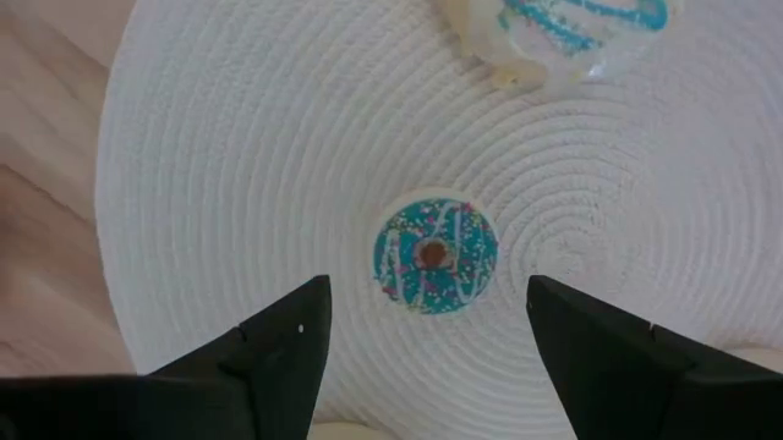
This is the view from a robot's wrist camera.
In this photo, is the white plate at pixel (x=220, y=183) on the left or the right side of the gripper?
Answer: left
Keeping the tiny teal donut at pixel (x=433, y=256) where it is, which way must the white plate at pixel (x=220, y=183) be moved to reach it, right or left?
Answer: right
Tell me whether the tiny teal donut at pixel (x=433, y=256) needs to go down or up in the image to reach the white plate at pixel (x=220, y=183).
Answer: up
